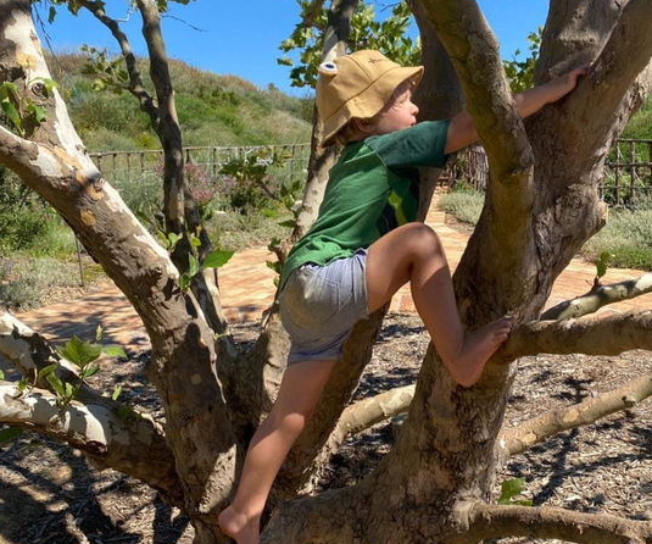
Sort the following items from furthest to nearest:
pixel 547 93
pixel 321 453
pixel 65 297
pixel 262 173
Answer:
pixel 65 297
pixel 262 173
pixel 321 453
pixel 547 93

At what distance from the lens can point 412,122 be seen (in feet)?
6.74

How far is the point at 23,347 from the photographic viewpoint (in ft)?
7.16

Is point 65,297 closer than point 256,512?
No

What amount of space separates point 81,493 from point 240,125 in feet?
95.1

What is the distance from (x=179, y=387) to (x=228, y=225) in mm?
9667

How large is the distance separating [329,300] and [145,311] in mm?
653

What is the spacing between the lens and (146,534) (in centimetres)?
287

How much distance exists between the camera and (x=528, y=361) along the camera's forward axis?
4511 millimetres

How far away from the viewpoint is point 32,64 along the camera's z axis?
2043 mm

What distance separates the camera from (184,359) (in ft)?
7.22

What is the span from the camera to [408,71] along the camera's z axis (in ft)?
6.63

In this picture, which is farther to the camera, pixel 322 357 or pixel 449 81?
pixel 449 81

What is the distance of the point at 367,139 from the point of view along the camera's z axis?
76.7 inches

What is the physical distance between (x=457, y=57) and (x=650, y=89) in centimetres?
79

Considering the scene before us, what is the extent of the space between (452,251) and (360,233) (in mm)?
7356

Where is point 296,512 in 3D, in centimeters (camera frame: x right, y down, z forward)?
(-8, 65, 193)

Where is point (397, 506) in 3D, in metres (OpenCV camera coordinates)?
(0.21, 0.67, 2.04)

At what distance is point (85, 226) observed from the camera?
2009 millimetres

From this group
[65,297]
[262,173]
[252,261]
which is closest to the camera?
[262,173]

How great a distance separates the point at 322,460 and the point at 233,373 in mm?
483

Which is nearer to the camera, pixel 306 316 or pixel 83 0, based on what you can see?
pixel 306 316

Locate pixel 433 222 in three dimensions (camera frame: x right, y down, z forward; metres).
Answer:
(1.86, -0.85, 12.37)
